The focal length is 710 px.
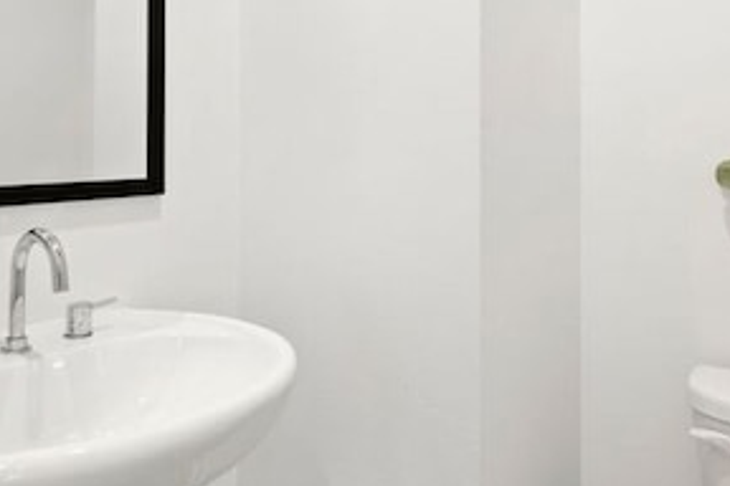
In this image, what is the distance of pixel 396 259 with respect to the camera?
4.09 feet

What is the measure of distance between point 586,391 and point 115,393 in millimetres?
1010

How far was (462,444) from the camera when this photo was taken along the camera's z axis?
1.22 meters

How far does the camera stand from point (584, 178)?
1.54 meters

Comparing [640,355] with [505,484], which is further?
[640,355]

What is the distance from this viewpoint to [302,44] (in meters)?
1.31

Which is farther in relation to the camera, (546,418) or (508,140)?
(546,418)

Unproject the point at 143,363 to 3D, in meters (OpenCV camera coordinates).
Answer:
(-0.33, 0.17, 1.08)

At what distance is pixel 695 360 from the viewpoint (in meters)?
1.47

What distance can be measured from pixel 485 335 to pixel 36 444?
2.21 feet

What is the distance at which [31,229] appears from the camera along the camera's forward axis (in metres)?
1.05

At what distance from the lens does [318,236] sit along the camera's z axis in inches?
52.8

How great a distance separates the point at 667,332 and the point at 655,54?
0.58 metres

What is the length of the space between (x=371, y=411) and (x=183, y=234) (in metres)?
0.48

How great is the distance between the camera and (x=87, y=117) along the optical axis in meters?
1.18

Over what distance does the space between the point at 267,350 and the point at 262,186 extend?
0.47 m

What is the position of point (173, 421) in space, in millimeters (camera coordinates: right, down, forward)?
(-199, 181, 775)

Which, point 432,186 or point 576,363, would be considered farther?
point 576,363

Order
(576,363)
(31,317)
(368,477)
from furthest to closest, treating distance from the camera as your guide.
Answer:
1. (576,363)
2. (368,477)
3. (31,317)

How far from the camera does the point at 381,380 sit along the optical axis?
1.30 metres

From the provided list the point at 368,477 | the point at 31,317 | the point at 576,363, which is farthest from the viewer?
the point at 576,363

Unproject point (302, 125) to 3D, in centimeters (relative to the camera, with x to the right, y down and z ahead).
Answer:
(-12, -23, 133)

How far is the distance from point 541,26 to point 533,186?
0.31 metres
